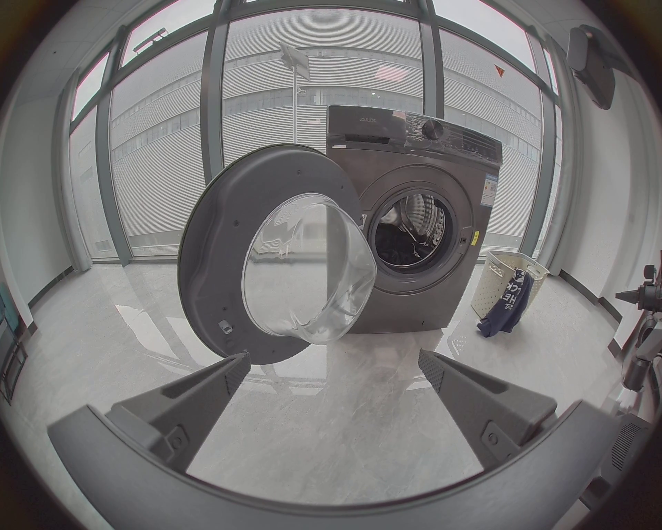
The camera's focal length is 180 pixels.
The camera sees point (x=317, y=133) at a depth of 41.2 in.
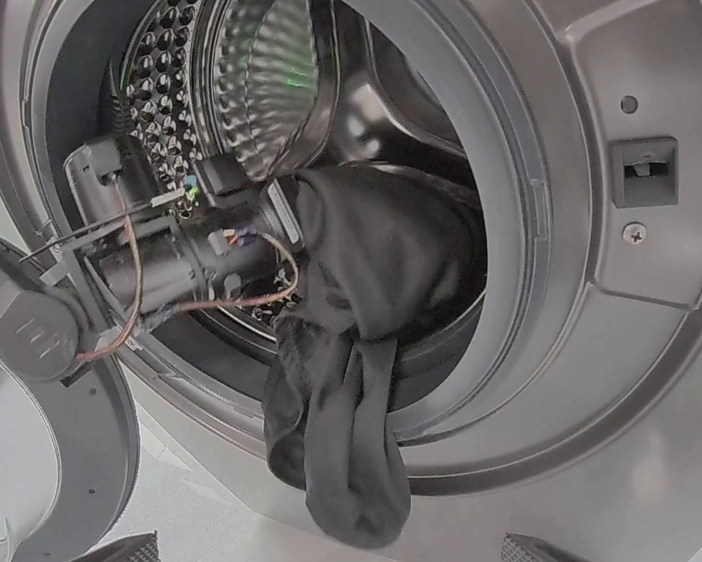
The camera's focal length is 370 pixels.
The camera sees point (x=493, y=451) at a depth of 8.3 in.
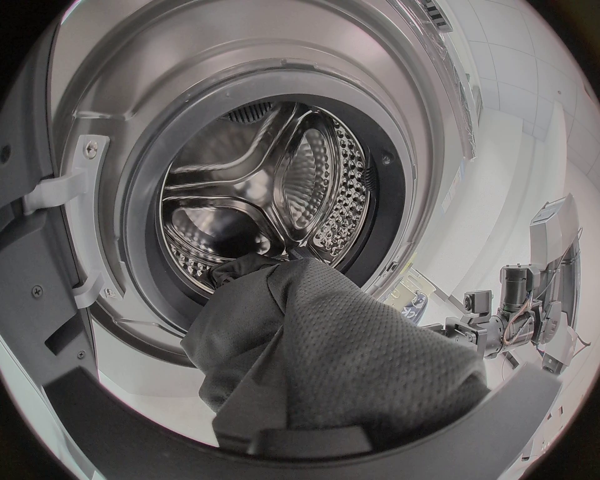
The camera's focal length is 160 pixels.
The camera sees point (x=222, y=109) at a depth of 2.6 in.
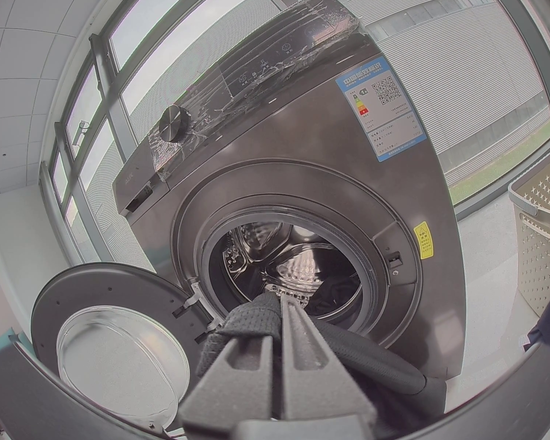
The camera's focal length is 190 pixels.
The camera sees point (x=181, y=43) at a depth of 35.5 in.
